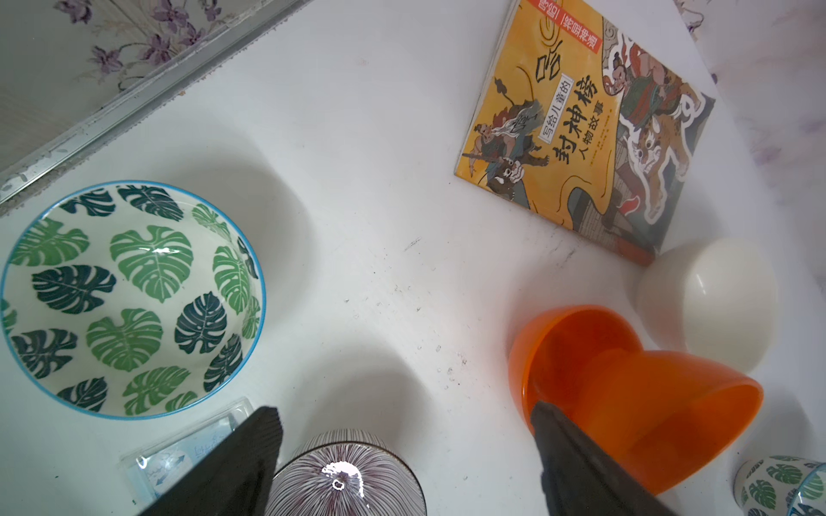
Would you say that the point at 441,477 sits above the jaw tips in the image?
No.

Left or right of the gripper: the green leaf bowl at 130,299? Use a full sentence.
To line up with the green leaf bowl at 130,299, the gripper must shift left.

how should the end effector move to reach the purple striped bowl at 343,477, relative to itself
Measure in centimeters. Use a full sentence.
Seen from the gripper's frame, the fingertips reach the purple striped bowl at 343,477 by moving 4.9cm left, 15.7cm down and 6.4cm forward.

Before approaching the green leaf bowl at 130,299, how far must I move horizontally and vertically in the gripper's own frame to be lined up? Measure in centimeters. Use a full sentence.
The alignment correction needed for the green leaf bowl at 130,299 in the gripper's own frame is 18.3cm left and 2.3cm down.

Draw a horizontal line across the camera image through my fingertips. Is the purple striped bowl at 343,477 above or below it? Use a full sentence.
The purple striped bowl at 343,477 appears below the fingertips in the camera image.

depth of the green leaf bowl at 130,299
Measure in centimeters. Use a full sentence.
From the lens, the green leaf bowl at 130,299 is about 19.1cm away.

